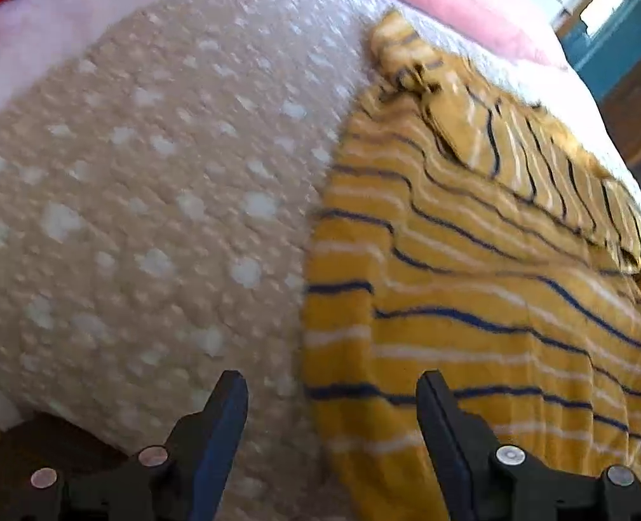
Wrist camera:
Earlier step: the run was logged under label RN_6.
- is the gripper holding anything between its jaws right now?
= No, nothing is gripped.
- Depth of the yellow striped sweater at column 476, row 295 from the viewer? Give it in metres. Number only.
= 0.187
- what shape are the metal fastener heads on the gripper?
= They're round.
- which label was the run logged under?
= The run was logged under RN_6.
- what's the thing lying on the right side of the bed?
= A yellow striped garment.
